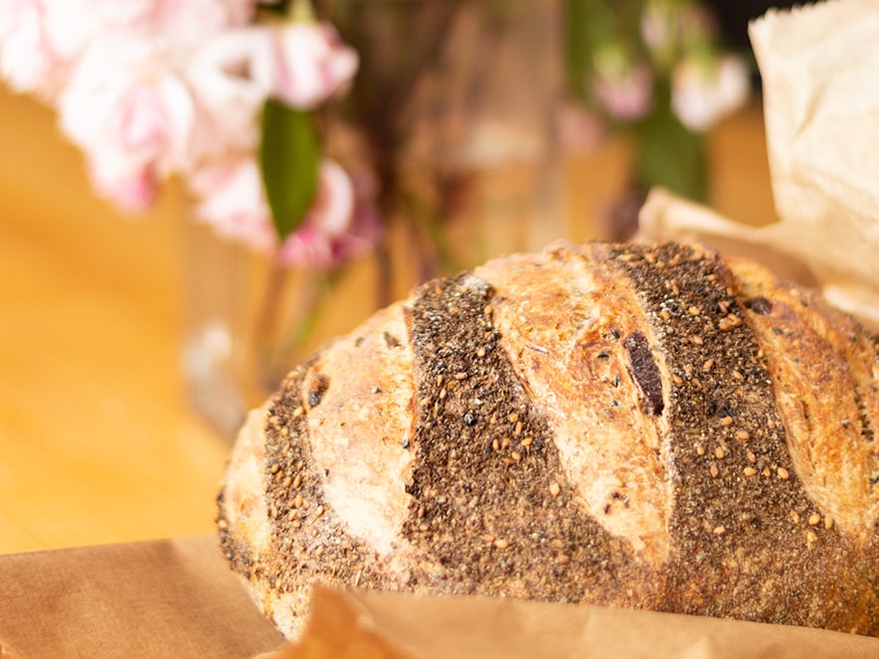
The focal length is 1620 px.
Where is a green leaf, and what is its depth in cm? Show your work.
Location: (288, 164)
Edges: (286, 105), (289, 234)
Apparent span = √((289 − 286)² + (234 − 105)²) = 129 px
True span ≈ 4.5 cm
Distance = focal length × true span / apparent span = 1620 × 4.5 / 129 = 56.5 cm
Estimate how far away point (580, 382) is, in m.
0.422
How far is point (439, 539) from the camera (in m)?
0.411
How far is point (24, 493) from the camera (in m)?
0.587
